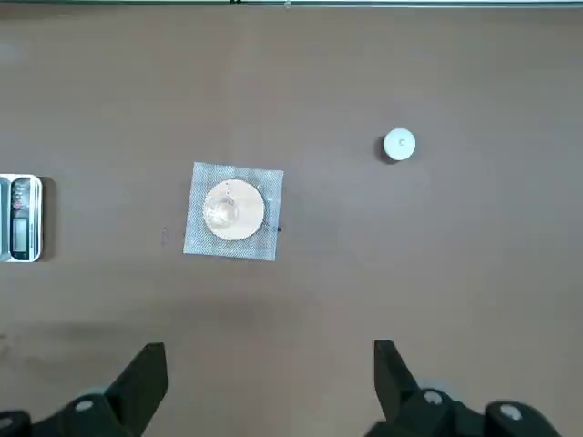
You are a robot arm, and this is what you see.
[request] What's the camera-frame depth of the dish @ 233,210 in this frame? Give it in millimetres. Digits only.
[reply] 479
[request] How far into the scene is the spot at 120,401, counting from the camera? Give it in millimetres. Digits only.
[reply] 106
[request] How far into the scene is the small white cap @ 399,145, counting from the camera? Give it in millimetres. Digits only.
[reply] 585
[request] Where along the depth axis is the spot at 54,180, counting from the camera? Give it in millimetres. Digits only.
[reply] 615
